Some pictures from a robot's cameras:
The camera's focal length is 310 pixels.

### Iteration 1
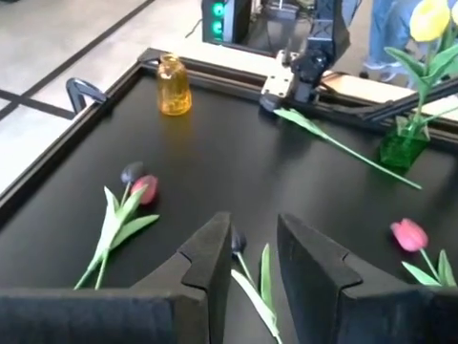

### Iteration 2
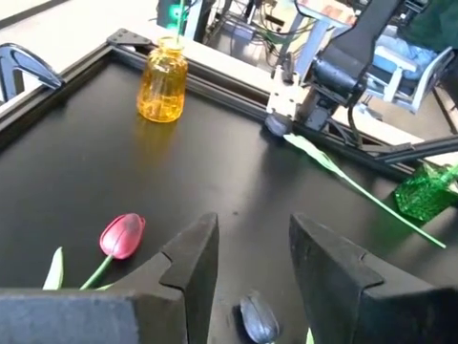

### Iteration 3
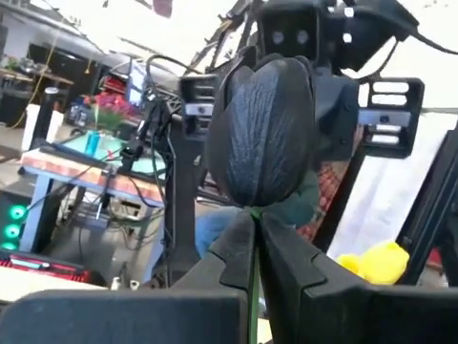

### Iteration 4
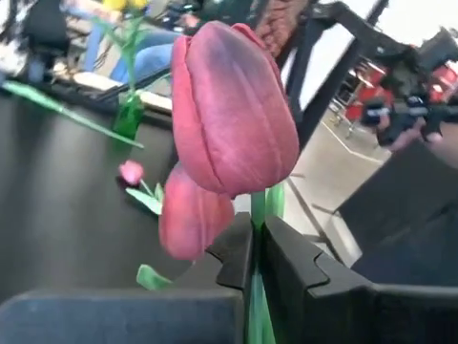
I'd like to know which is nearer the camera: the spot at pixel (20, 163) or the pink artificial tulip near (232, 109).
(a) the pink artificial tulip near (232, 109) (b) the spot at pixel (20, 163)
a
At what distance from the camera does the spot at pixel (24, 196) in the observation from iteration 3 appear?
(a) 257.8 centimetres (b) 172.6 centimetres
b
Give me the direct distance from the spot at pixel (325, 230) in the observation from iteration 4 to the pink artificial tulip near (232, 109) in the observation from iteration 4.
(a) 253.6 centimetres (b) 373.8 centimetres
a
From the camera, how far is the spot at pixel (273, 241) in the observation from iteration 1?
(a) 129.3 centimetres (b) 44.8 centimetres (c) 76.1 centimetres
b
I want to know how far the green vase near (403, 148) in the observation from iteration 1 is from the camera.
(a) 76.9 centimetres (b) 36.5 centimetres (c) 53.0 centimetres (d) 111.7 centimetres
c
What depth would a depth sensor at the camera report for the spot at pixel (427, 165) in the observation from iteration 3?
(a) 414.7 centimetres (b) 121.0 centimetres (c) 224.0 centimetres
c
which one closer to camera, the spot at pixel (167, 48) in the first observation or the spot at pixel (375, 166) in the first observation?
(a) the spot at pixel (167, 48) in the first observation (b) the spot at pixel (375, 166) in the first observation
b
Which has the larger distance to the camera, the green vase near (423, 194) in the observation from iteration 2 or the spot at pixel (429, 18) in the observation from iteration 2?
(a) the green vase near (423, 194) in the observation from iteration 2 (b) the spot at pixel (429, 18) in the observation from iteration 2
b
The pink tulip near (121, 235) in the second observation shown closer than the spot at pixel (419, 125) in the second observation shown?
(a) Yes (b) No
a
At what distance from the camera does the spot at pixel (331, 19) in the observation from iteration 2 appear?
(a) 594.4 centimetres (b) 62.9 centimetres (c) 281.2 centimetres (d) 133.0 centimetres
d
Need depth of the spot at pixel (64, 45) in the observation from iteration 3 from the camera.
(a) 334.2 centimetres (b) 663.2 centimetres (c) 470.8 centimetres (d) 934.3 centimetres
c
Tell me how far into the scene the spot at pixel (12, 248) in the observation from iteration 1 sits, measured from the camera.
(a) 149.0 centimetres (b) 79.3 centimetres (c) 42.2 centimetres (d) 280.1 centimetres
c
